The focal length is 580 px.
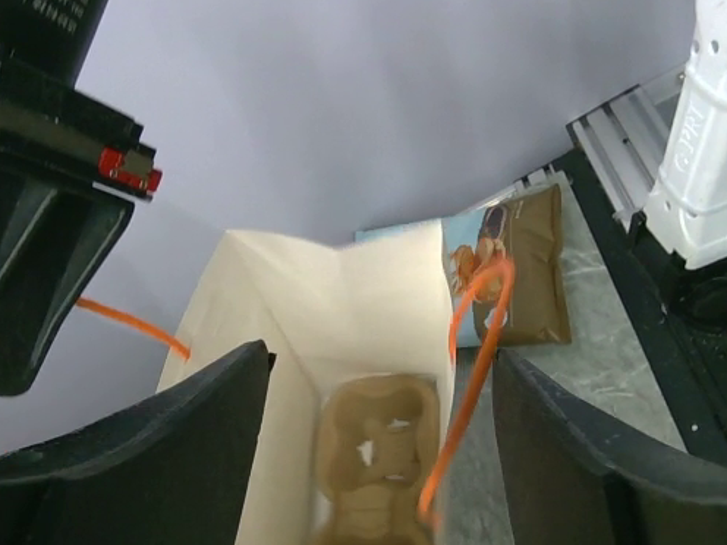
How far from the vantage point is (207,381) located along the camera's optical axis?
0.115m

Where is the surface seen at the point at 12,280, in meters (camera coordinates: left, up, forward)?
(0.109, -0.003, 0.184)

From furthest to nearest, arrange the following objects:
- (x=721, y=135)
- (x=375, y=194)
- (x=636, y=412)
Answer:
(x=375, y=194) → (x=636, y=412) → (x=721, y=135)

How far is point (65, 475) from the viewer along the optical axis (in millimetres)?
68

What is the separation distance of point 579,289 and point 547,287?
3.9 centimetres

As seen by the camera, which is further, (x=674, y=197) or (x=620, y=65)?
(x=620, y=65)

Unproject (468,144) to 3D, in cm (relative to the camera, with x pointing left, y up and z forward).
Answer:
(-12.9, 15.7, 70.3)

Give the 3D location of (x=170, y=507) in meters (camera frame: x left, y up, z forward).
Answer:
(0.030, -0.037, 0.090)

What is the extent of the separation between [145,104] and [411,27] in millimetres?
283

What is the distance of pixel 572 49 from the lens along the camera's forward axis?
0.617 metres

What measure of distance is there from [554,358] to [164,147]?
483 mm

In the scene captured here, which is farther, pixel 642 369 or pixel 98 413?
pixel 98 413

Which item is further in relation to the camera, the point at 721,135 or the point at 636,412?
the point at 636,412

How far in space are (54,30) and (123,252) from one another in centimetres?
66.5

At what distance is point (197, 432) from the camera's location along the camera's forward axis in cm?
10.1

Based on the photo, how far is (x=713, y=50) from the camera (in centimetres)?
29.4

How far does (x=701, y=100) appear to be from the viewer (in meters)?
0.315

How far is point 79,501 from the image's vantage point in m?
0.065

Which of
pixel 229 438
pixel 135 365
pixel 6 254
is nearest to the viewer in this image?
pixel 229 438

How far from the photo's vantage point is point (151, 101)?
2.005 ft

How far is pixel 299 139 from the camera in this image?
671mm

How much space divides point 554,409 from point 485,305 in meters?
0.531

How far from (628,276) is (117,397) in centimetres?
73.1
